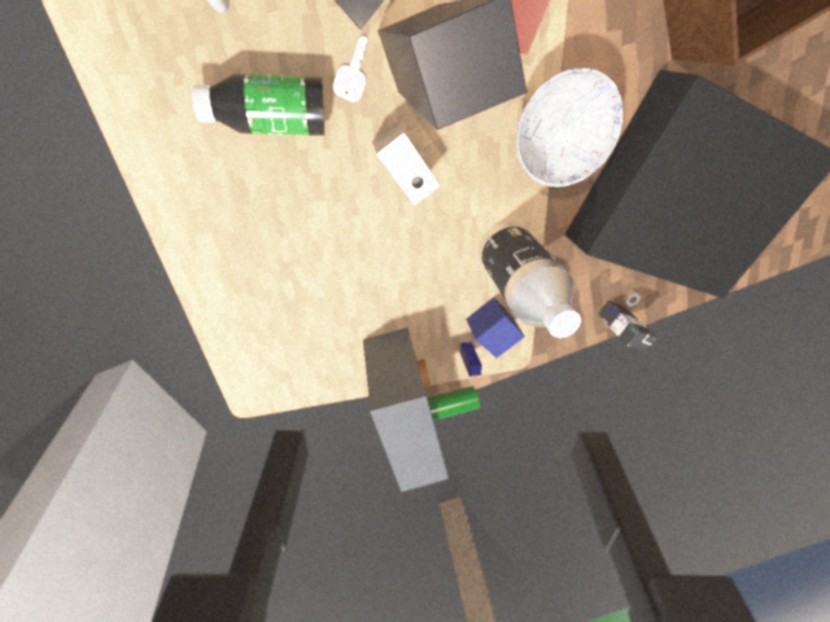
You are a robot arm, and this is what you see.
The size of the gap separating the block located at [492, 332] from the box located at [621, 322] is 5.3 in.
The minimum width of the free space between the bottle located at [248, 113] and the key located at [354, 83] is 0.4 in.
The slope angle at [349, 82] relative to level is 0°.
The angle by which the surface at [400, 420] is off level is 0°.
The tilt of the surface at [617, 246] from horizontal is 0°.
